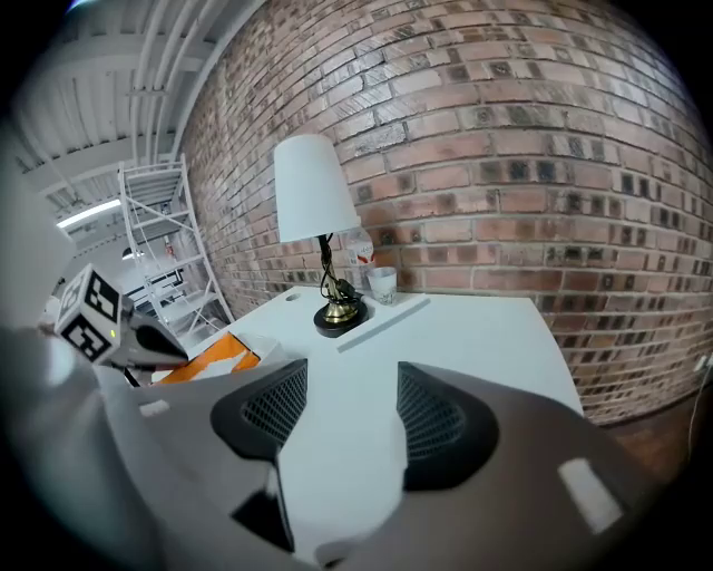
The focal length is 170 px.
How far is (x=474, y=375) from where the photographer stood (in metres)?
0.194

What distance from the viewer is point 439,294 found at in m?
0.415

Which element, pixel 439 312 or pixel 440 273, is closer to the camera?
pixel 439 312

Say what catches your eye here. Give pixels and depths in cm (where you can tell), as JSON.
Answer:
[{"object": "glass", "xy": [381, 284]}, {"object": "brick wall", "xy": [501, 135]}, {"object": "lamp", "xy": [313, 191], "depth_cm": 24.0}]

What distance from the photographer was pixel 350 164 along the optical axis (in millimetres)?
395

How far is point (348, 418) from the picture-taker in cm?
18.2

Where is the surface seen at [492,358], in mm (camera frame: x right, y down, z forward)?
(213, 119, 206)

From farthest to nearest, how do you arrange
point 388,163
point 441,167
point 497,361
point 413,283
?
point 413,283 > point 388,163 > point 441,167 > point 497,361

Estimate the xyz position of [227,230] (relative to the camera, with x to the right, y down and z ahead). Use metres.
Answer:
(-0.785, -0.319, 0.869)

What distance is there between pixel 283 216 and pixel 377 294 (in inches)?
10.45

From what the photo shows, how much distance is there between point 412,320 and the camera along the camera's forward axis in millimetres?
345

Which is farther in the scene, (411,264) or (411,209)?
(411,264)

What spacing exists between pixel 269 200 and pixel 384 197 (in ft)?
1.571

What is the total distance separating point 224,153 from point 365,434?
121.1 cm

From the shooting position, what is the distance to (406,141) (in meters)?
0.309

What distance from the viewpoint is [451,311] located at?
341 mm

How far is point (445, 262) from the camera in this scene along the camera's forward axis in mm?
383

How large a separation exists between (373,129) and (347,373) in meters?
0.528
